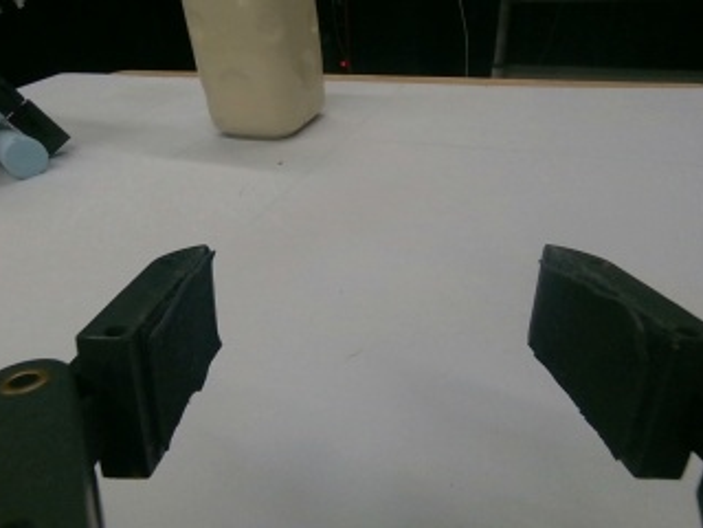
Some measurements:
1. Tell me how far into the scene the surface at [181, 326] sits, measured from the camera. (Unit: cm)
Around 8.1 cm
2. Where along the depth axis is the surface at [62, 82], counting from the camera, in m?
Around 0.613 m
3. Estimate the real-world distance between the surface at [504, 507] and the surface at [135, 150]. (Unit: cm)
Around 37.2 cm
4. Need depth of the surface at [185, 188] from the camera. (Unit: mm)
Around 320 mm
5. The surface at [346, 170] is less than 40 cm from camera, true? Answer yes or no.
Yes
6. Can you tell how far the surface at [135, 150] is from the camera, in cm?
Around 38.7 cm
